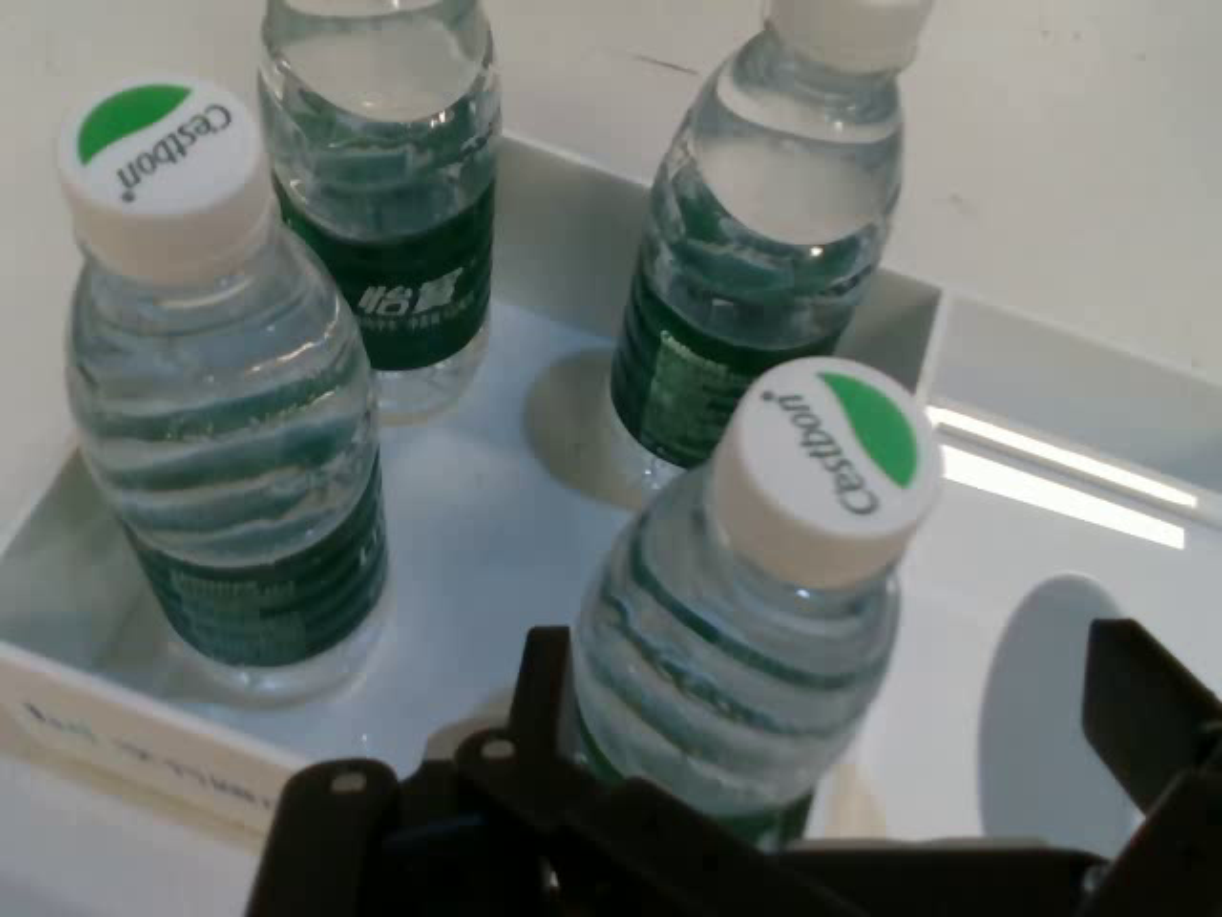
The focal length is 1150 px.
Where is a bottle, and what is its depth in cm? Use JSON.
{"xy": [739, 616], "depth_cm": 18.5}
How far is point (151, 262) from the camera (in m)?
0.183
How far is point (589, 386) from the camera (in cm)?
39.4
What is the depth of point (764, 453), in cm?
16.4
